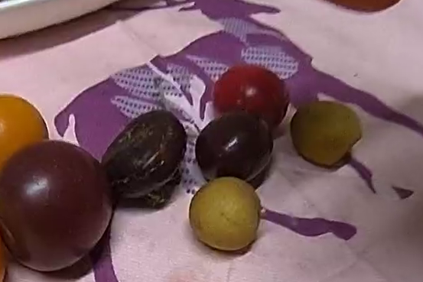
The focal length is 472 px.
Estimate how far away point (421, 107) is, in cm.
22.8
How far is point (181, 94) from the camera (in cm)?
21.1
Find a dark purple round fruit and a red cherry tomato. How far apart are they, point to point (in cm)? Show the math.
Dark purple round fruit: at (52, 204), depth ~ 12.7 cm
Red cherry tomato: at (252, 93), depth ~ 18.4 cm
Offset across the image ~ 7.2 cm
Depth offset = 18.4 - 12.7 = 5.7 cm
Distance = sqrt(offset across the image**2 + depth offset**2) = sqrt(7.2**2 + 5.7**2) = 9.2 cm
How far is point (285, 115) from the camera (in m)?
0.210
